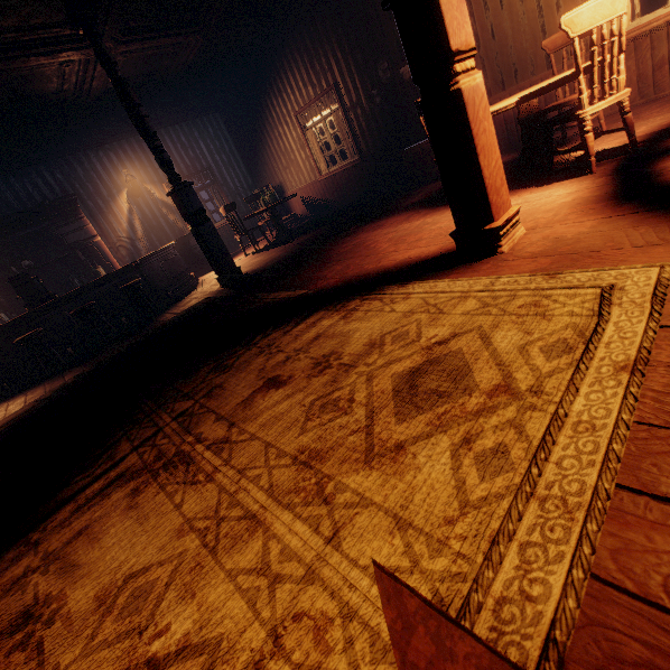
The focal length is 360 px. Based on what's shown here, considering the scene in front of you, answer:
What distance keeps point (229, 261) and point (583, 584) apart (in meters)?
5.85

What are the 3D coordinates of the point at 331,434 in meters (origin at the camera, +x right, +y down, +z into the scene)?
(-0.02, 0.41, 1.50)

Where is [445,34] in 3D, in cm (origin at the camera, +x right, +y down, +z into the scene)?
(61, -168, 196)

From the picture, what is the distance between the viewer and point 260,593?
1026 mm

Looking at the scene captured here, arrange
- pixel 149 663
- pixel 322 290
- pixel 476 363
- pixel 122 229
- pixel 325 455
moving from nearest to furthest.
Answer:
pixel 149 663, pixel 325 455, pixel 476 363, pixel 322 290, pixel 122 229

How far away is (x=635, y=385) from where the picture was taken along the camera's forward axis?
1117 millimetres

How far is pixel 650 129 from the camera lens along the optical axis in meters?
3.56

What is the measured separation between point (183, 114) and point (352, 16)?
5.70 meters

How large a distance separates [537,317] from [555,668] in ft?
4.15

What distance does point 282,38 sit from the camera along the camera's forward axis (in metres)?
7.68

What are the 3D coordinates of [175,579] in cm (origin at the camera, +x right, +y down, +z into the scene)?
(-52, 80, 119)

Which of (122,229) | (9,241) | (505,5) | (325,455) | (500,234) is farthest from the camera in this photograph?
(122,229)

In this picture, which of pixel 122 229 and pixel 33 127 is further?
pixel 122 229

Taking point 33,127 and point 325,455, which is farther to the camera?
point 33,127

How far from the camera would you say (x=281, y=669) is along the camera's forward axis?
2.78ft

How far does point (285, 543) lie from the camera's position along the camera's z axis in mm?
1131

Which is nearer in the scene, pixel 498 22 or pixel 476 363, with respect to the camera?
pixel 476 363

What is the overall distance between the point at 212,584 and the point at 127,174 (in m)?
10.8

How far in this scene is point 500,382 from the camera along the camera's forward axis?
1358 millimetres

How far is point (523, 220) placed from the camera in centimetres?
283

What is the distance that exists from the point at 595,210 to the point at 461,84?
1.24 meters

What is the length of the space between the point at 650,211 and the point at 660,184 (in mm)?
475

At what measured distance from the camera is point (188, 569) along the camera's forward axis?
3.93ft
